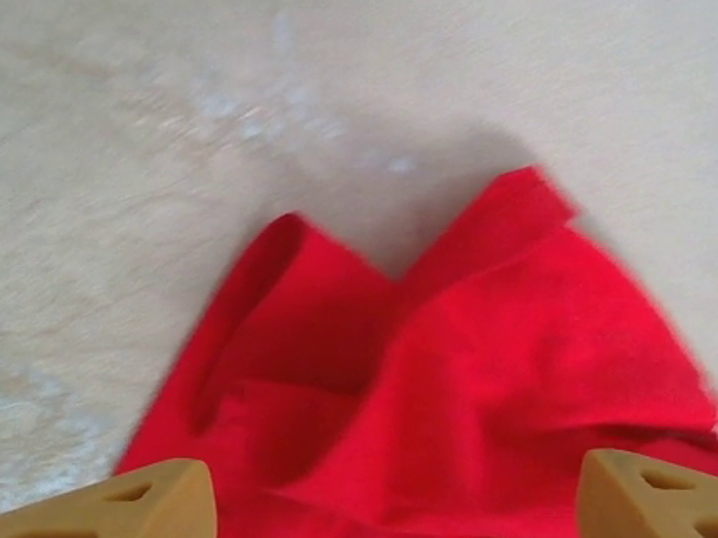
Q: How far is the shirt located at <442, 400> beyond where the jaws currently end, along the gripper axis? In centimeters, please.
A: 6.7 centimeters
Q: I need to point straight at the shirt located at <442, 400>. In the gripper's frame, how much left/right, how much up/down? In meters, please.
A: right 0.014 meters / down 0.040 meters
